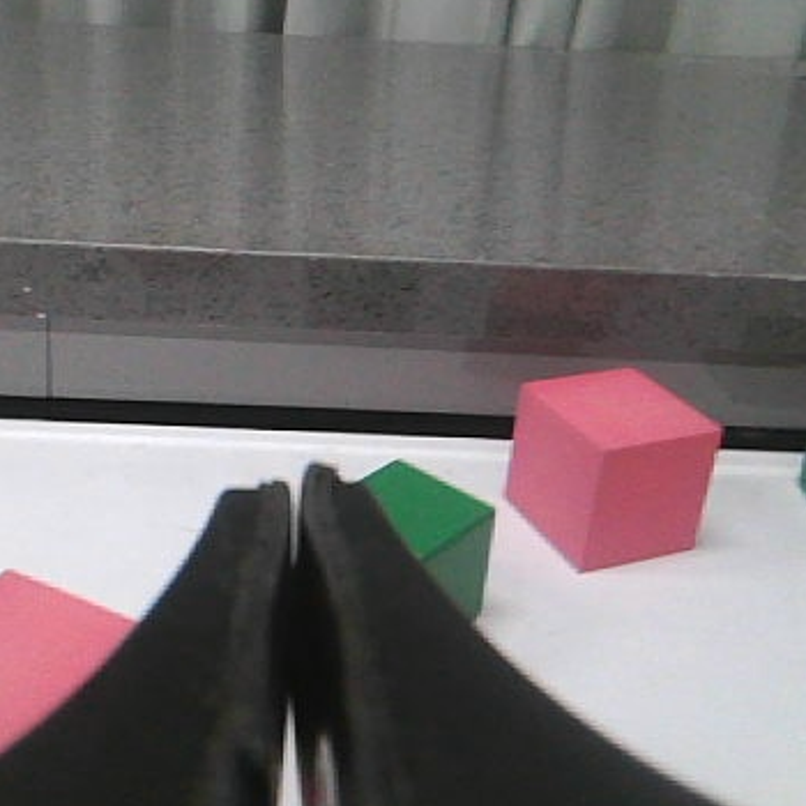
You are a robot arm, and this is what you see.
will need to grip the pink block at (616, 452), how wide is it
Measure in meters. 0.082 m
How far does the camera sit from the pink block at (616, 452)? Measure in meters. 0.454 m
